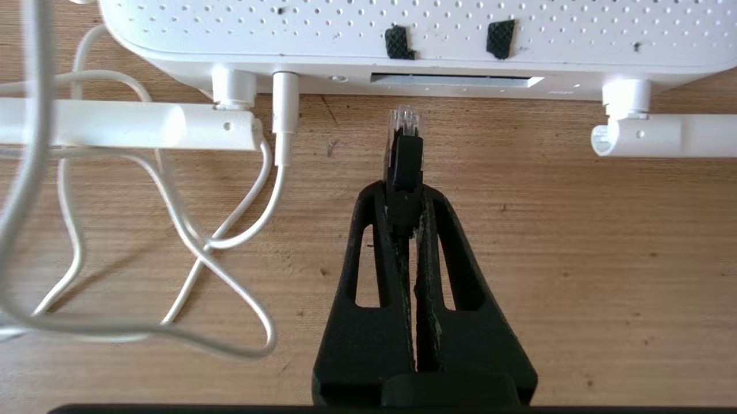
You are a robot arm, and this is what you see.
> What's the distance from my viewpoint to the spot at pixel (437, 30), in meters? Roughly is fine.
0.11
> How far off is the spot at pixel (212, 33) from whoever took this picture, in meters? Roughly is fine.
0.11
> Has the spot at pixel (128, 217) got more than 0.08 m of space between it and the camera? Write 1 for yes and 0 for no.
1
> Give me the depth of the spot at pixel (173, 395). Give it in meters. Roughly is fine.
0.15
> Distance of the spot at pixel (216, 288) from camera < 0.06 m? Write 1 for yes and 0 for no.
0
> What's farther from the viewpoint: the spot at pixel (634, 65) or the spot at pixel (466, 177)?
spot at pixel (466, 177)
